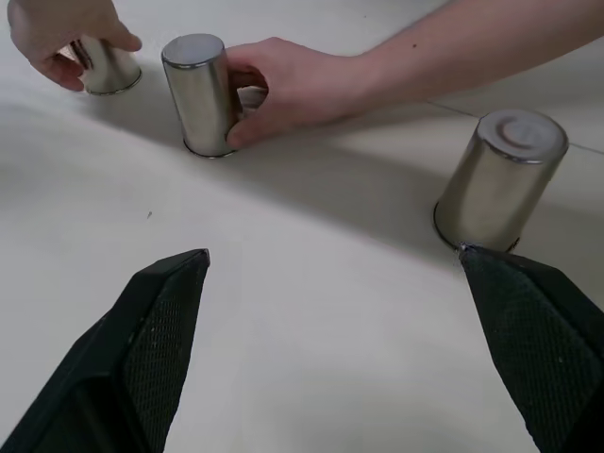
Q1. Depth estimate for pixel [441, 242], please. [inches]
A1. 10.1

Q2. Depth estimate for pixel [157, 383], please. [inches]
A2. 2.7

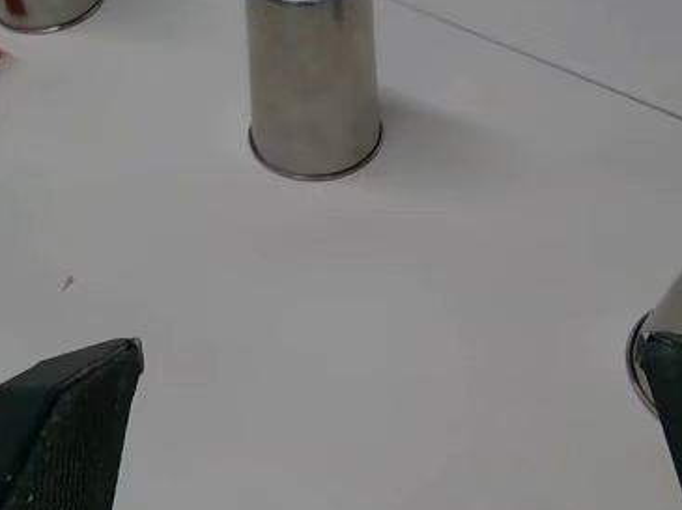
Q3. Depth estimate for pixel [105, 49], please. [inches]
A3. 14.2

Q4. Depth estimate for pixel [307, 161], please. [inches]
A4. 11.9

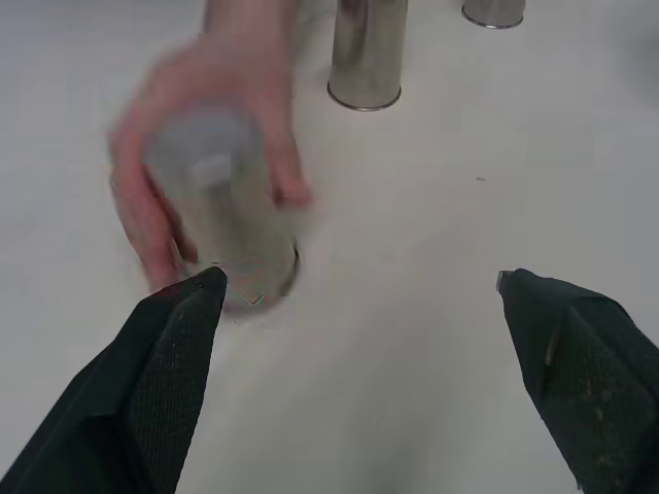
Q5. Depth estimate for pixel [635, 347], please. [inches]
A5. 2.5

Q6. Depth estimate for pixel [359, 304], please. [inches]
A6. 8.4

